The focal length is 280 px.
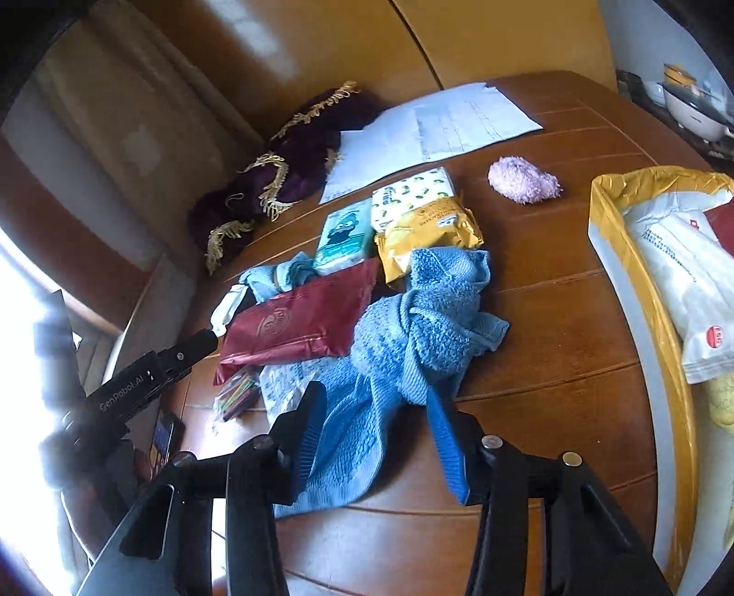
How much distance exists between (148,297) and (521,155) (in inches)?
21.18

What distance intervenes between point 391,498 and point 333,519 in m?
0.043

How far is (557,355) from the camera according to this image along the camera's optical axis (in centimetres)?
13.2

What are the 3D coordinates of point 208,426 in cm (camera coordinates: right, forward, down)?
(-17.3, 24.3, 11.6)

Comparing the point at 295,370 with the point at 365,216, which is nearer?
the point at 295,370

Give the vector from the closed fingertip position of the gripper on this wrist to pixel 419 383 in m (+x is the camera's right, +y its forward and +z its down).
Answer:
(0.021, 0.004, -0.004)

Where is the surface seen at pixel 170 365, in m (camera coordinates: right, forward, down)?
(-0.132, 0.147, 0.032)

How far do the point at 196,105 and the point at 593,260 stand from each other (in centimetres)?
68.5

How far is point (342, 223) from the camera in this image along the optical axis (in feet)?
0.842

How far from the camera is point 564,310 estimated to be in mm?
141

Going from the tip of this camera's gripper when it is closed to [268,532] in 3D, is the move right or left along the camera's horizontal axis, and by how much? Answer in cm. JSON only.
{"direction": "left", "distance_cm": 2.3}

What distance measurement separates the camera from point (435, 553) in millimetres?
108

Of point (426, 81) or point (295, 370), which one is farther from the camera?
point (426, 81)

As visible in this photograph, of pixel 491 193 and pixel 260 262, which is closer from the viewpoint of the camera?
pixel 491 193

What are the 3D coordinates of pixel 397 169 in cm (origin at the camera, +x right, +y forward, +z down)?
(2.8, 30.2, -17.2)

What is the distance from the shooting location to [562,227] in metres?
0.166

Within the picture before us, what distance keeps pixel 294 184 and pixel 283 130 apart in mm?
180

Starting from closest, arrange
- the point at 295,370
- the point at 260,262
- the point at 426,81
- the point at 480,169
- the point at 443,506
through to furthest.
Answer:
the point at 443,506 → the point at 295,370 → the point at 480,169 → the point at 260,262 → the point at 426,81

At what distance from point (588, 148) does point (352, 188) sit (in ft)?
0.941

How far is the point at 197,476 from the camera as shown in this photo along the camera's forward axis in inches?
2.38

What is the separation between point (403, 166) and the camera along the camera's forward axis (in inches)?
11.78

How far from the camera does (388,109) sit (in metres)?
0.457

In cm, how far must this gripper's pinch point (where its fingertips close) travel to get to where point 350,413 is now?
4.5

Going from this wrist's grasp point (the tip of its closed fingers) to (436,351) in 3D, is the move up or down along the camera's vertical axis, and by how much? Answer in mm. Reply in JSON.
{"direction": "up", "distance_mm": 20}

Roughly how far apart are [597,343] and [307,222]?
13.10 inches

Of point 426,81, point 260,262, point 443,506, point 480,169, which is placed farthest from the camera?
point 426,81

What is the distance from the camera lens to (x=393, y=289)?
20.0 centimetres
